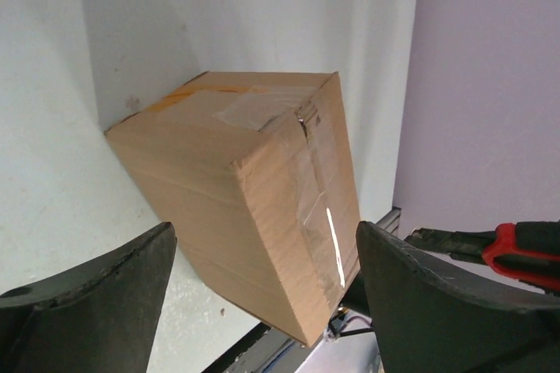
**Question:** fingertips to the red-and-black utility knife under 300 millimeters? Yes or no?
**Answer:** yes

